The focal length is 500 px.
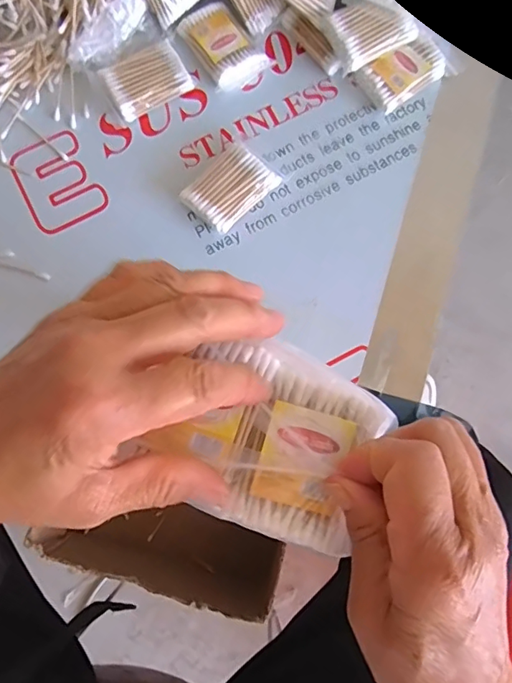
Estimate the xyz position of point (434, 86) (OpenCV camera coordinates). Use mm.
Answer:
(172, -246, 478)

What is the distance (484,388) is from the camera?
2.833ft

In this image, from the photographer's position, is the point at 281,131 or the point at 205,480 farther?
the point at 281,131

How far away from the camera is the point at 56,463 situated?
0.567 ft

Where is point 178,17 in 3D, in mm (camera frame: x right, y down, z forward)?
(-74, -310, 475)

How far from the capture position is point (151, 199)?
1.513ft

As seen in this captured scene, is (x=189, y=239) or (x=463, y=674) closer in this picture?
(x=463, y=674)

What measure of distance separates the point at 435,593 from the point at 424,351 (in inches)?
11.44

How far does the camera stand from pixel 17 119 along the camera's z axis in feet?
1.55

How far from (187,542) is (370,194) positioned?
60.5 cm

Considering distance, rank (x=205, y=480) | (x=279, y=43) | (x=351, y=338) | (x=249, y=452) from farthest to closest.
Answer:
1. (x=279, y=43)
2. (x=351, y=338)
3. (x=249, y=452)
4. (x=205, y=480)

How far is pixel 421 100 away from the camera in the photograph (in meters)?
0.48

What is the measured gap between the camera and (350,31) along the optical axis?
1.454 ft

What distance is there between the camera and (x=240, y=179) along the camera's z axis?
0.45 m

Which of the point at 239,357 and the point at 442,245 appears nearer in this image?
the point at 239,357

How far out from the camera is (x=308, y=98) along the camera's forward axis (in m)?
0.48

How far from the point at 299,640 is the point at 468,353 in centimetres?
63.4

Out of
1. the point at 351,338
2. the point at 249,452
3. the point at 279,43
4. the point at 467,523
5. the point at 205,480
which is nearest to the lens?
the point at 467,523

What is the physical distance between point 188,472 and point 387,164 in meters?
0.38

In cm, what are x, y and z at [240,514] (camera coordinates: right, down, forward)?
(-0.7, 7.7, 22.0)

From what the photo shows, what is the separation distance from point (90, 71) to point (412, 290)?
365 mm

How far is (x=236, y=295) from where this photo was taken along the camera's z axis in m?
0.22

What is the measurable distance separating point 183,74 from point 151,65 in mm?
31
